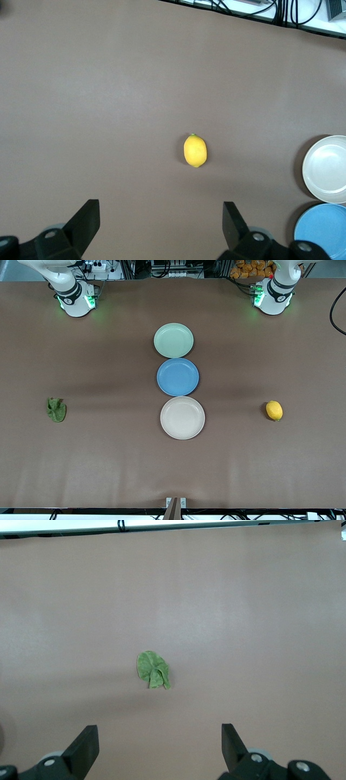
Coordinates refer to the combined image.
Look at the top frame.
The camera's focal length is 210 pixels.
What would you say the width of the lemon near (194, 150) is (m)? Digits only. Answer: 0.064
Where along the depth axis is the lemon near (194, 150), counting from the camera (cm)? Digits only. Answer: 55.8
